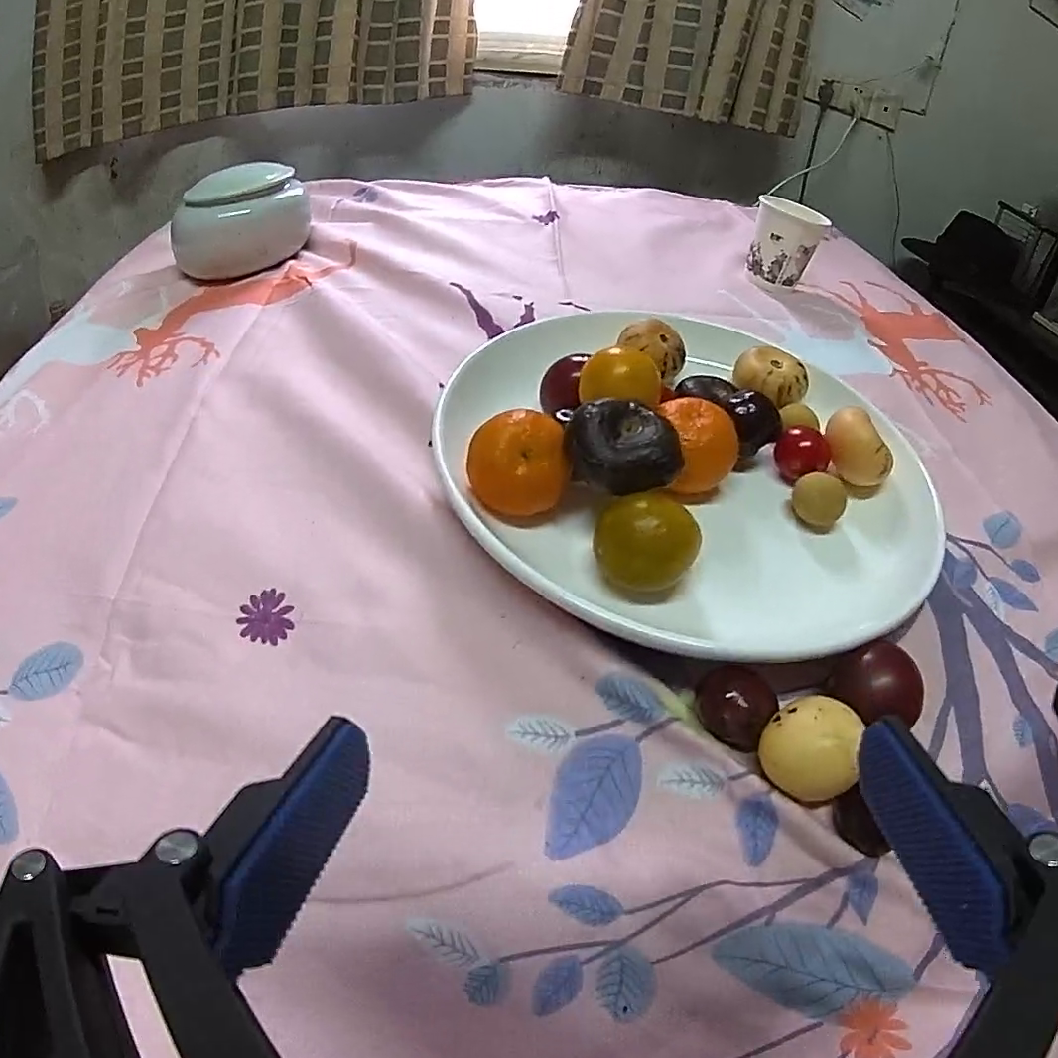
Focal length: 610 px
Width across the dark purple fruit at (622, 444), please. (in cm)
Just about 4.5 centimeters.
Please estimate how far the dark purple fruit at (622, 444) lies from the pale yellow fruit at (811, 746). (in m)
Just about 0.132 meters.
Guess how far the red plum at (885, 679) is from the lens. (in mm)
Roughly 204 millimeters.
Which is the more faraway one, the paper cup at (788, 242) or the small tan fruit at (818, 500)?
Probably the paper cup.
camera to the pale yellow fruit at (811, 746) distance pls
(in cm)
Roughly 18.1 centimeters from the viewpoint.
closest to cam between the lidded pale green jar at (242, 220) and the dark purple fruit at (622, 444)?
The dark purple fruit, by the look of it.
